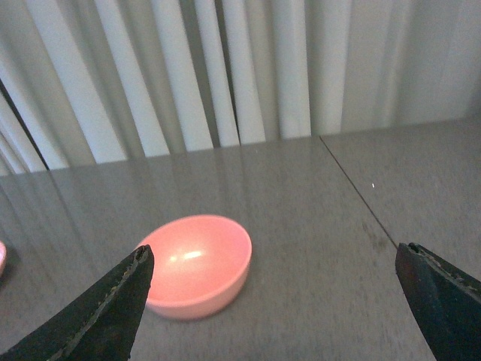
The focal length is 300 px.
Fingertips to the bowl at x=203, y=251: how far in millimeters?
Close to 296mm.
